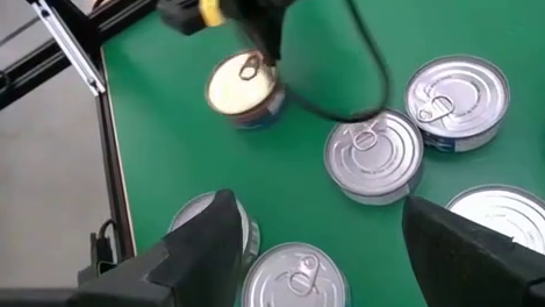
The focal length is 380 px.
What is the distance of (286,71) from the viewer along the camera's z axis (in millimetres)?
451

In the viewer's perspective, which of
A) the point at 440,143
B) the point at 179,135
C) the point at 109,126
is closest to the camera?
the point at 440,143

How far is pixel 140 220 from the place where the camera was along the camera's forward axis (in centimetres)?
43.5

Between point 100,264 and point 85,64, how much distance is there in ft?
1.08

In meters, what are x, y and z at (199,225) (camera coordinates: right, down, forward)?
(-0.016, 0.016, 0.085)

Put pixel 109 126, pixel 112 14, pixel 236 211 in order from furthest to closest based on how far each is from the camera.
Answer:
pixel 112 14
pixel 109 126
pixel 236 211

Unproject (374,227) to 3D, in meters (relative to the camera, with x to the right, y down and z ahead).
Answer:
(0.090, 0.065, 0.329)

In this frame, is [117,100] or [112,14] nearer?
[117,100]

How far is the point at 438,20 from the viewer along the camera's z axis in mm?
400

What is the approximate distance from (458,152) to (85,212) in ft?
5.51

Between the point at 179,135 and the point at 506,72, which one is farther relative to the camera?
the point at 179,135

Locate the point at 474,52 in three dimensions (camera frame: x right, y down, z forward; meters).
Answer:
(0.203, -0.101, 0.367)

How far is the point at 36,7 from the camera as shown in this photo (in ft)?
1.80

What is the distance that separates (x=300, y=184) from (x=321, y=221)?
45 millimetres

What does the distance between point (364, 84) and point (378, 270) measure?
0.19 meters

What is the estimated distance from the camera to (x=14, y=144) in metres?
2.12

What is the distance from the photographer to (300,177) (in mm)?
380

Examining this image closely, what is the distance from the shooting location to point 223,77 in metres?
0.43

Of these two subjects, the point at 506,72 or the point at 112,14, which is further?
the point at 112,14

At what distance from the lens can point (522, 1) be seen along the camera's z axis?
0.37 meters

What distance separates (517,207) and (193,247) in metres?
0.27

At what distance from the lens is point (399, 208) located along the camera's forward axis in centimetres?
32.9

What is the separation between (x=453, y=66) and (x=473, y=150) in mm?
78
